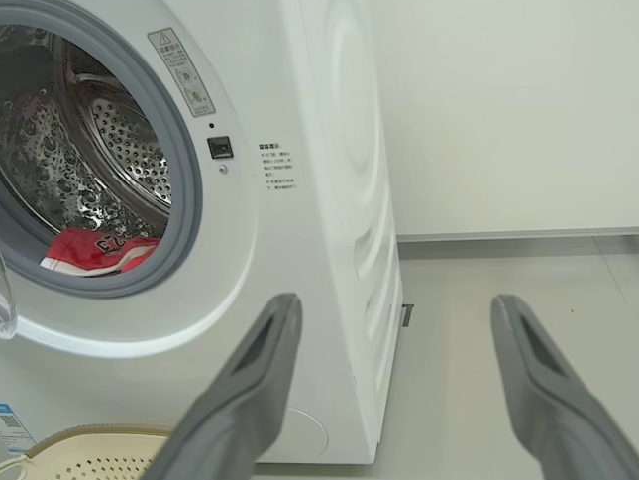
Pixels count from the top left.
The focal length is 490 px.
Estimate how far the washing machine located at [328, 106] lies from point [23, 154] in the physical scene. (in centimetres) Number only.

42.7

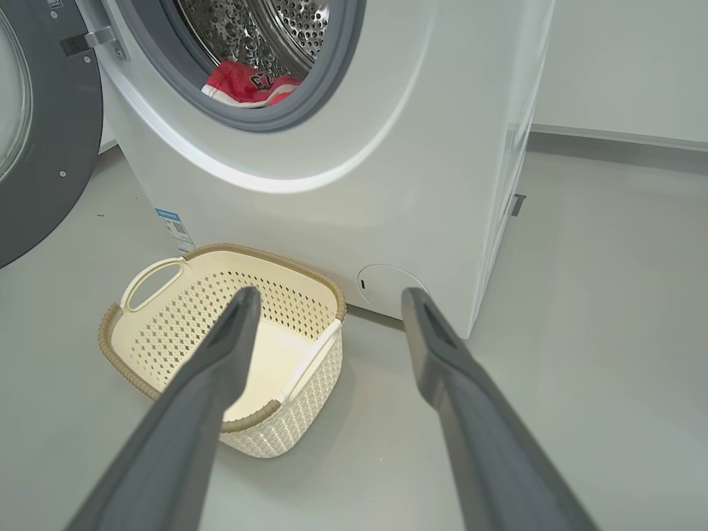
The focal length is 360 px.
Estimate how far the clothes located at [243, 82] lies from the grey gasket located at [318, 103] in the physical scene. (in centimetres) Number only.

16.1

